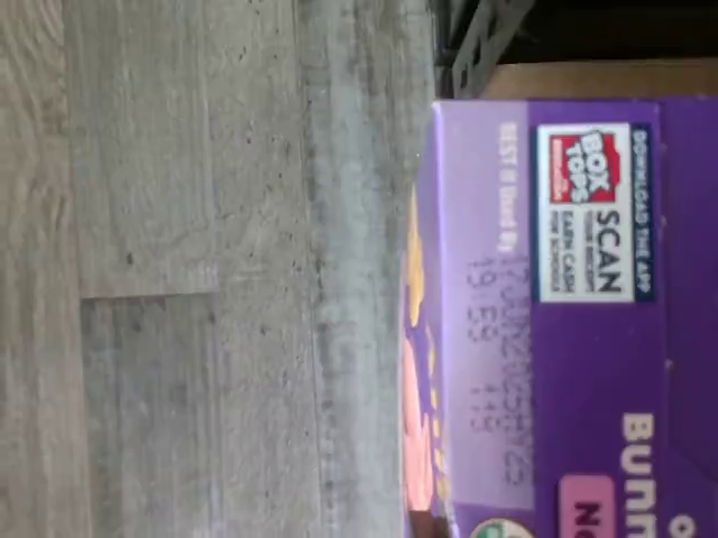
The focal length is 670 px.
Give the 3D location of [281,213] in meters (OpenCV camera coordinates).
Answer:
(-0.055, -0.042, 0.422)

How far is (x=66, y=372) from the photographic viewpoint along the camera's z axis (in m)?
0.421

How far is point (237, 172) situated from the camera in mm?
421

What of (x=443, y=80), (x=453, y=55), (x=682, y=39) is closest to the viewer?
(x=682, y=39)

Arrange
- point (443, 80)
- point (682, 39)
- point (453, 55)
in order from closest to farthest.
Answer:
point (682, 39) → point (453, 55) → point (443, 80)

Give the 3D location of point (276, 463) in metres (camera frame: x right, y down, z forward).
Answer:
(-0.058, 0.114, 0.423)

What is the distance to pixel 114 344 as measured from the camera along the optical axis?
0.421m

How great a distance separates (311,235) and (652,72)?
21.1 centimetres

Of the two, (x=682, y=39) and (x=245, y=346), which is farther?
(x=245, y=346)

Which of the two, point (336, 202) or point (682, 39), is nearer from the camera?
point (682, 39)

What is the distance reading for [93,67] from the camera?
0.419 meters

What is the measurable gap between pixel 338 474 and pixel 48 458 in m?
0.179

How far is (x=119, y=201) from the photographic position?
42.0cm

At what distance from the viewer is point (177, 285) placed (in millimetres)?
421

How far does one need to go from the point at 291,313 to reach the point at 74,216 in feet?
0.478

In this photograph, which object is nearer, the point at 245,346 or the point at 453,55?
the point at 453,55

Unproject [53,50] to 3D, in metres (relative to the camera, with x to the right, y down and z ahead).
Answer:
(-0.194, -0.142, 0.419)

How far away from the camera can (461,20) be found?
35.1cm

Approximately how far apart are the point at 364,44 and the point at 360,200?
9.6 cm

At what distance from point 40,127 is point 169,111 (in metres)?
0.079

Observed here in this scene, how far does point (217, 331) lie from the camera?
422 mm

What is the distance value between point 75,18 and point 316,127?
162 mm

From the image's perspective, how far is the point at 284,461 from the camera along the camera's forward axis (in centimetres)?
42.4
